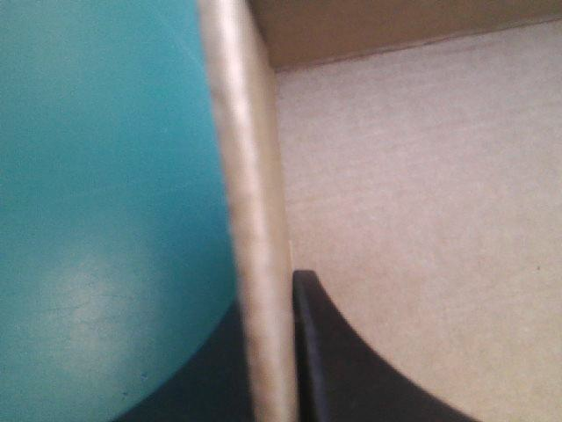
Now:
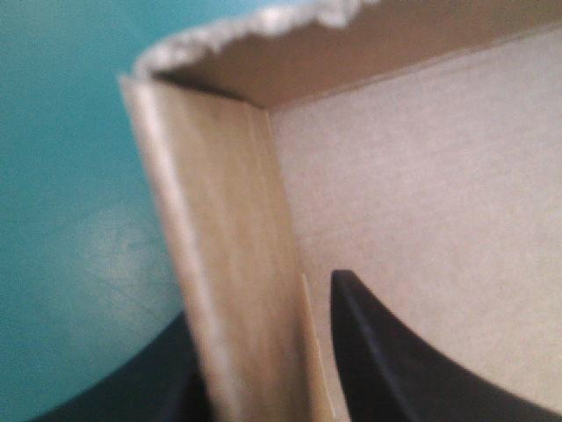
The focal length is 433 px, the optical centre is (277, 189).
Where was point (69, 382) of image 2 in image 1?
[125, 311]
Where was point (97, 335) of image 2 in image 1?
[153, 275]
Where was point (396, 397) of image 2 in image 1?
on the gripper
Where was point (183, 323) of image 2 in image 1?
on the gripper
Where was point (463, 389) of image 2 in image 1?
on the gripper
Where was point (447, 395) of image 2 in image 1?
on the gripper
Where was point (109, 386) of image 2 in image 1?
on the gripper
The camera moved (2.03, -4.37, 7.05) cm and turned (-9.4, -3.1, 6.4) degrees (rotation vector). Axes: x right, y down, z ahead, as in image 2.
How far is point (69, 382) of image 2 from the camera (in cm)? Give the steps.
Same point in image 1: (125, 311)
Lens distortion: small
With the camera's turn undone = (125, 311) rotated by (9.4, 3.1, -6.4) degrees = (165, 250)
Shift in y = 250 − 382 = -132 px
Pixels from centre = 250 − 189 = 61 px
Depth = (focal length × move down − pixels from centre × move ahead) ÷ shift = (433 × (-4.37) − 61 × 7.05) ÷ (-132) = (-1892.21 − 430.05) ÷ (-132) = -2322.26 ÷ (-132) = 17.6 cm
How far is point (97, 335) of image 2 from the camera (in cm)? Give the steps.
Same point in image 1: (153, 275)
Lens distortion: small
With the camera's turn undone = (153, 275) rotated by (9.4, 3.1, -6.4) degrees = (186, 214)
Shift in y = 214 − 335 = -121 px
Pixels from centre = 214 − 189 = 25 px
Depth = (focal length × move down − pixels from centre × move ahead) ÷ shift = (433 × (-4.37) − 25 × 7.05) ÷ (-121) = (-1892.21 − 176.25) ÷ (-121) = -2068.46 ÷ (-121) = 17.1 cm
